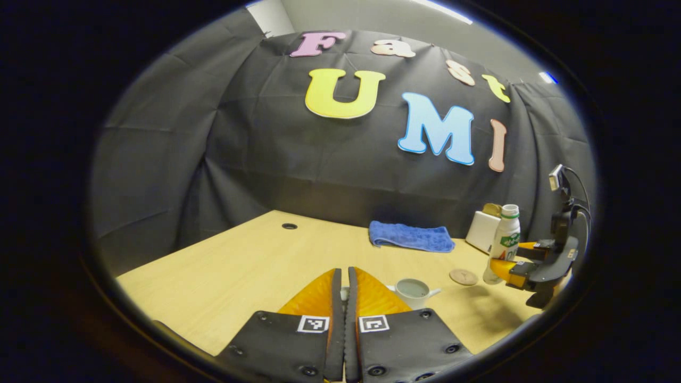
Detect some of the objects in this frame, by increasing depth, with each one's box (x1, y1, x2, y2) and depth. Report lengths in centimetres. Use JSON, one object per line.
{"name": "white cup", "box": [387, 278, 441, 310], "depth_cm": 20.7}
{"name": "round wooden coaster", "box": [449, 269, 478, 286], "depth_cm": 31.3}
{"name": "blue towel", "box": [369, 221, 454, 253], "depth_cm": 56.2}
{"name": "blue letter", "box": [398, 93, 474, 165], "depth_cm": 61.5}
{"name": "yellow letter", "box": [305, 69, 386, 119], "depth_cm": 63.5}

